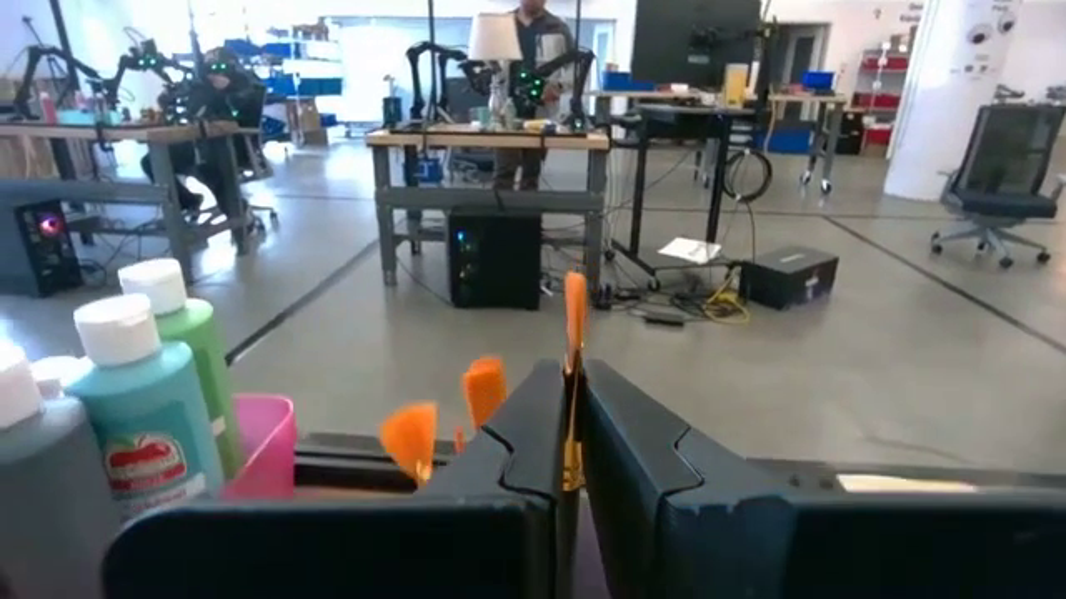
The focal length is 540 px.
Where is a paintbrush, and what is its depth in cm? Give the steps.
Location: (408, 426)
Endpoints: (404, 472), (410, 407)
Span in the image = √((410 - 404)² + (472 - 407)²) = 65 px
Physical span ≈ 1.9 cm
Depth = focal length × physical span / span in the image = 540 × 1.9 / 65 = 15.8 cm
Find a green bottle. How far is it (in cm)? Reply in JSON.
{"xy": [154, 277], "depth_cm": 27.6}
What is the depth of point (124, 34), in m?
3.583
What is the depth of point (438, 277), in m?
3.227
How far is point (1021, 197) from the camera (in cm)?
349.2
